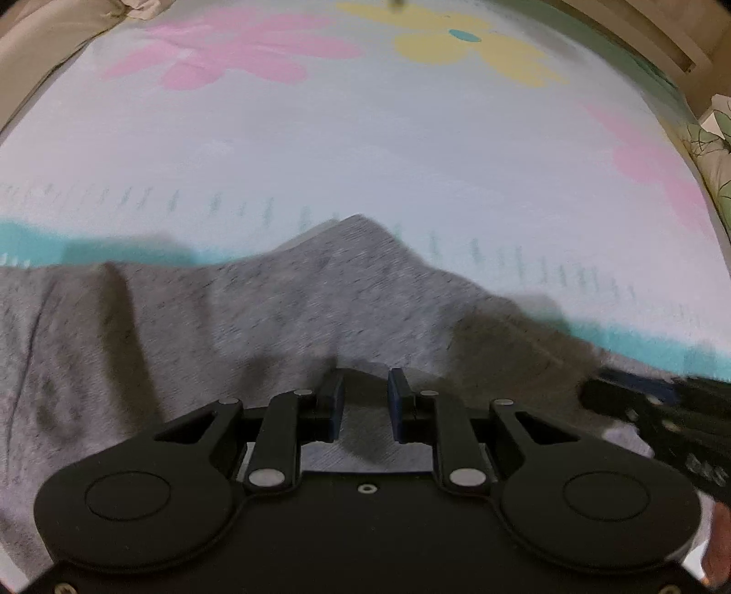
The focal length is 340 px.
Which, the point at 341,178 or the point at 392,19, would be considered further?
the point at 392,19

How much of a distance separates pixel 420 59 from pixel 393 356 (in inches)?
13.32

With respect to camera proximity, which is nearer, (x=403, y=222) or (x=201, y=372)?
(x=201, y=372)

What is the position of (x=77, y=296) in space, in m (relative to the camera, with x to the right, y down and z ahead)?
(-0.159, -0.002, 0.134)

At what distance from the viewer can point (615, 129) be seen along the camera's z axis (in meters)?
0.37

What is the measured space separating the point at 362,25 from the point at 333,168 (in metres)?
0.28

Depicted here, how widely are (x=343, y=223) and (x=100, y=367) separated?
0.15 m

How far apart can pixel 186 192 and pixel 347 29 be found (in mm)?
298

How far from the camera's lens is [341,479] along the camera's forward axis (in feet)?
0.20

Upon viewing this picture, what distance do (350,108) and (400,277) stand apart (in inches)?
6.73

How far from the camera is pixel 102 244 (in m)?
0.17

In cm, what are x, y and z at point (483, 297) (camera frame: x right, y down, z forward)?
(6.2, -0.1, 17.9)

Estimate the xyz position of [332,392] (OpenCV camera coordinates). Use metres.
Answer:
(-0.013, 0.031, 0.111)

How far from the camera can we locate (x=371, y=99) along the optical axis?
263 millimetres

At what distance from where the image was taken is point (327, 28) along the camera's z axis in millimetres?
310

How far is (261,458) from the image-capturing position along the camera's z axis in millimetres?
66

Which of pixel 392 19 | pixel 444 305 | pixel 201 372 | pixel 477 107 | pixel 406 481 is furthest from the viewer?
pixel 392 19

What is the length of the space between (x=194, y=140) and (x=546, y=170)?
12.04 inches

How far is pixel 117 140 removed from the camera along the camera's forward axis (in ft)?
0.66

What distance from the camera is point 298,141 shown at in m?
0.23

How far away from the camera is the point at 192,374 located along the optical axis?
0.467ft

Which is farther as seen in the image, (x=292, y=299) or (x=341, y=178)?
(x=341, y=178)

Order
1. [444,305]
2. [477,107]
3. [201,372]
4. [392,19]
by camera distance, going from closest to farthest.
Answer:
[201,372] < [444,305] < [477,107] < [392,19]
